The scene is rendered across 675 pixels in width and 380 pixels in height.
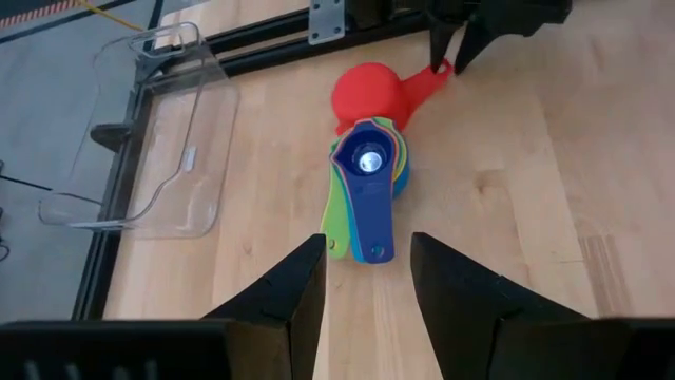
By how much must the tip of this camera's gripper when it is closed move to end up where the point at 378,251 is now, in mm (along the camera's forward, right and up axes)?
(187, 23, -32)

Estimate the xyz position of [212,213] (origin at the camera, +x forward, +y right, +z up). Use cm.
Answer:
(42.6, -15.9, -2.6)

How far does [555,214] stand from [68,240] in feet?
6.860

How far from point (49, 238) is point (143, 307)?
1.832 m

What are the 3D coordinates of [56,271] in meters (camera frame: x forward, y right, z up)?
(1.634, -1.374, -0.380)

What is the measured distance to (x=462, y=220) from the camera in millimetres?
335

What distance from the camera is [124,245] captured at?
45.5 centimetres

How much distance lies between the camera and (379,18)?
426mm

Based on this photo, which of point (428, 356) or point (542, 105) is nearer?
point (428, 356)

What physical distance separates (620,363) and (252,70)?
20.77 inches

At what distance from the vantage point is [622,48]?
348 millimetres

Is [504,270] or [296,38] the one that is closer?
[504,270]

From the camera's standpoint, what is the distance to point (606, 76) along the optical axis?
1.124 ft

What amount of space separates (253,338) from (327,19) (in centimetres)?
48.2

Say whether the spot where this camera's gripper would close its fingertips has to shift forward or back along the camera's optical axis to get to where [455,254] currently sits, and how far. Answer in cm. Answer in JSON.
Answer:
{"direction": "back", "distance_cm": 2.1}

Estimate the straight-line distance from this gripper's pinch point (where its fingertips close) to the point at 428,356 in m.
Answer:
0.239

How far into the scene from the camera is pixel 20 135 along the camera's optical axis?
2.174 meters

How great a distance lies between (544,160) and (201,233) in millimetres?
390

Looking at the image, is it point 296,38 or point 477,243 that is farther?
point 296,38

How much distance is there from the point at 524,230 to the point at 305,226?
0.726 feet

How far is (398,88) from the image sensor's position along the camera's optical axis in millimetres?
356

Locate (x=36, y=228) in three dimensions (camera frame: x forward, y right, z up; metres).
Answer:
(1.789, -1.610, -0.187)

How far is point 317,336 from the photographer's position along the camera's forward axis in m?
0.089

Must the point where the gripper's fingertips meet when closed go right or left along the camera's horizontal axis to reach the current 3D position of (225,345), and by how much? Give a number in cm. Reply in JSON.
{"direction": "left", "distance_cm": 2.2}

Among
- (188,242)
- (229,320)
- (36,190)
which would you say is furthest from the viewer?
(36,190)

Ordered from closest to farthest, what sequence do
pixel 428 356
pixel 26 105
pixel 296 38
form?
pixel 428 356 → pixel 296 38 → pixel 26 105

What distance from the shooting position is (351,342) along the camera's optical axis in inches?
12.78
